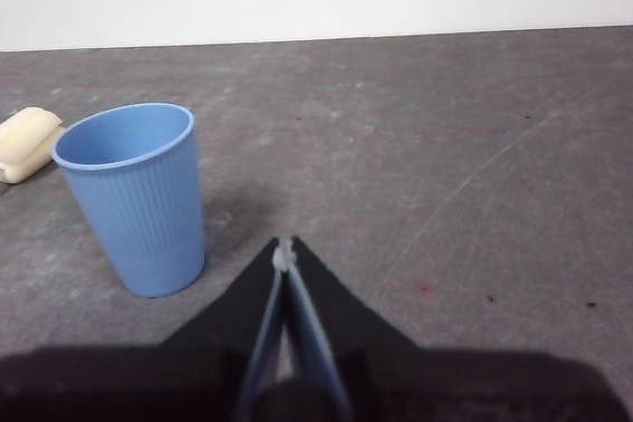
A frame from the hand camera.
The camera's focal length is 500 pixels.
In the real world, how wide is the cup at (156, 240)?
Best guess: 2.8 inches.
